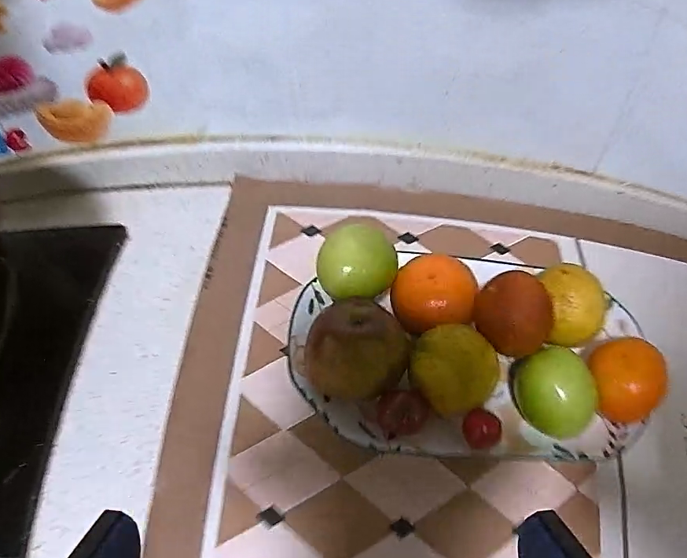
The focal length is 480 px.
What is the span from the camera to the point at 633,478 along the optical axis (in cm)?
28.7

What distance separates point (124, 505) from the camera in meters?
0.269

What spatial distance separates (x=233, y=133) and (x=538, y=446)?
361mm

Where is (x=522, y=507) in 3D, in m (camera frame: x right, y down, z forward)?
(0.120, 0.145, 0.276)

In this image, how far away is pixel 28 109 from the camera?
1.258ft

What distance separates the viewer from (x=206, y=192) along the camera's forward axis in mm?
448

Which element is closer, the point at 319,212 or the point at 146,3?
the point at 146,3

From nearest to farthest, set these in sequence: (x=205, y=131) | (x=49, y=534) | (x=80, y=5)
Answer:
(x=49, y=534), (x=80, y=5), (x=205, y=131)

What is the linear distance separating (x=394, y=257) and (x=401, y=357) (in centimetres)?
7.5

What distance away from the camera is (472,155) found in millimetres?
422

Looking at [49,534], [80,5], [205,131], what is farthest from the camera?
[205,131]

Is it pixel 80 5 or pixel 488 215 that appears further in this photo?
pixel 488 215

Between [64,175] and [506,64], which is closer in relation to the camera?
[506,64]

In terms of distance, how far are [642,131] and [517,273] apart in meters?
0.227

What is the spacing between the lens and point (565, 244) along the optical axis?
0.422 metres

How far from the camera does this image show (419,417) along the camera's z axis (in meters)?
0.283

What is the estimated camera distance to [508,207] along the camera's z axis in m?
0.443

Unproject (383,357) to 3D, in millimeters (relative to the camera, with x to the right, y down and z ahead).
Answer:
(24, 46, 278)

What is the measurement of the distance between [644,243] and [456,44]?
0.909ft

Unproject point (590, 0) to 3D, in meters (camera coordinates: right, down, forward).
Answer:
(0.181, -0.219, 0.284)

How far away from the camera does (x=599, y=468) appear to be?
29.2 centimetres

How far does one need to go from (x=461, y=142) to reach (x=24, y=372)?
0.420 m

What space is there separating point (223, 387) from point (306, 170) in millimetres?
218
